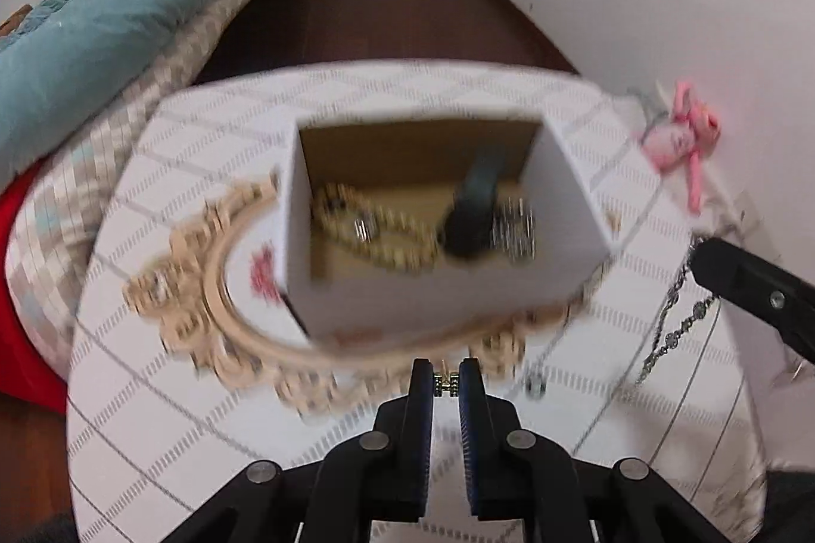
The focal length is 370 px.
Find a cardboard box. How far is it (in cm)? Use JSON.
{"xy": [345, 300], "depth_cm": 17.7}
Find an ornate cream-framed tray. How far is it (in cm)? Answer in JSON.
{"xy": [212, 297], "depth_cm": 21.8}
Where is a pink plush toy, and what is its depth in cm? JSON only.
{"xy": [693, 133], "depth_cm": 65.4}
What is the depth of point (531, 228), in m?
0.28
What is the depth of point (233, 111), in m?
0.31
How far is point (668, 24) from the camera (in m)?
0.67
